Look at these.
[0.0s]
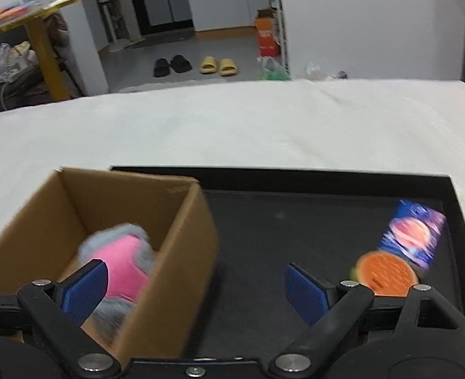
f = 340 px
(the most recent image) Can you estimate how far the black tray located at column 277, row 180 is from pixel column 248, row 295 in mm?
123 millimetres
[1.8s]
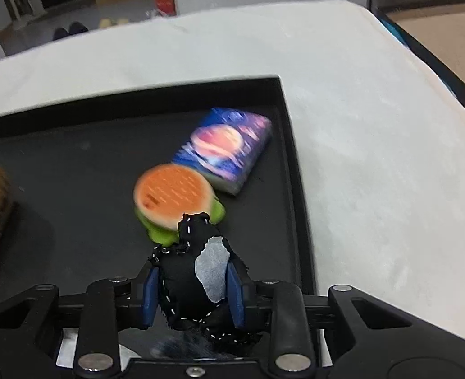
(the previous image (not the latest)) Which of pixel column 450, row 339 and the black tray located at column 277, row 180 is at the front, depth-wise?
pixel column 450, row 339
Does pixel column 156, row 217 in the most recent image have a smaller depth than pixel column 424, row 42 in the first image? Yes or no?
yes
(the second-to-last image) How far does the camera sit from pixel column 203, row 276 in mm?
235 millimetres
